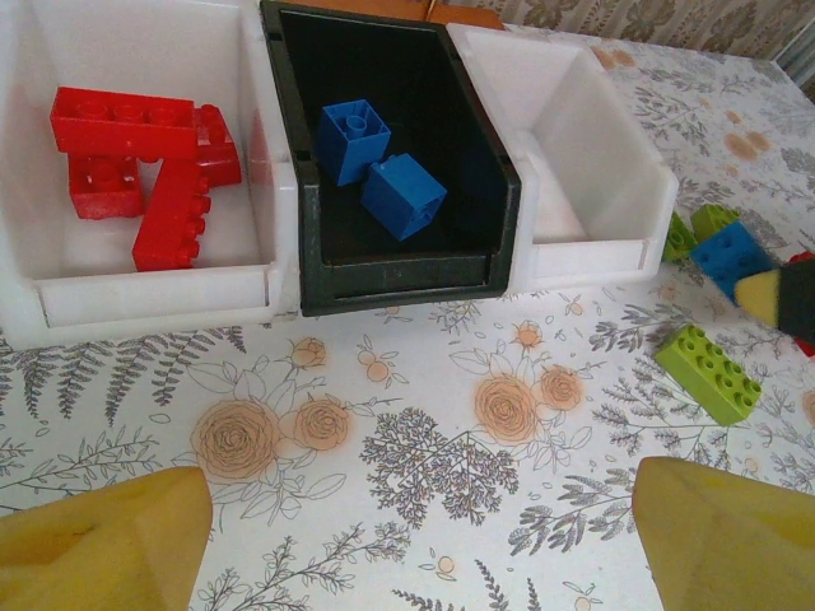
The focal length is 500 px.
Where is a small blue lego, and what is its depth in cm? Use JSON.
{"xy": [403, 196], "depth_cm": 30.0}
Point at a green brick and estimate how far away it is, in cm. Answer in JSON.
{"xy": [694, 362], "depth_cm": 32.2}
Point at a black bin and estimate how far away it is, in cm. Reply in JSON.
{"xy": [333, 57], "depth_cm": 32.1}
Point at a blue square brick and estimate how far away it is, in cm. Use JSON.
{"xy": [729, 257], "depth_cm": 34.4}
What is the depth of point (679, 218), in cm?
40.7
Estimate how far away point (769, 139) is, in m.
0.56
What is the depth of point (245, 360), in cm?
25.7
